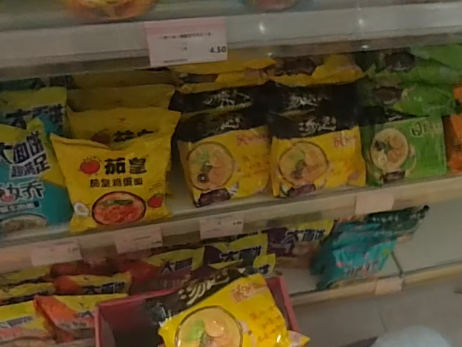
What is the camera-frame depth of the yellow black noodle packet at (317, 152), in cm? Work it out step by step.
Opposite edges: (270, 158), (364, 159)
Real size across the view ≈ 14.4 cm
Size in pixels = √((364 - 270)² + (159 - 158)²) = 94 px
Focal length ≈ 410 px
Depth = focal length · real size / size in pixels = 410 · 14.4 / 94 = 62.8 cm
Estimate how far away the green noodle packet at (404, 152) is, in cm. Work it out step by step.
Opposite edges: (362, 148), (445, 148)
Real size across the view ≈ 13.4 cm
Size in pixels = 445 - 362 = 83 px
Depth = focal length · real size / size in pixels = 410 · 13.4 / 83 = 66.2 cm
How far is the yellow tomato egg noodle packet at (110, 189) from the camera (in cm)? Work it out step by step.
Opposite edges: (50, 141), (170, 141)
Real size across the view ≈ 16.3 cm
Size in pixels = 170 - 50 = 120 px
Depth = focal length · real size / size in pixels = 410 · 16.3 / 120 = 55.7 cm
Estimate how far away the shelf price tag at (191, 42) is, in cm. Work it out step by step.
Opposite edges: (147, 44), (226, 37)
Real size across the view ≈ 7.1 cm
Size in pixels = √((226 - 147)² + (44 - 37)²) = 79 px
Depth = focal length · real size / size in pixels = 410 · 7.1 / 79 = 36.8 cm
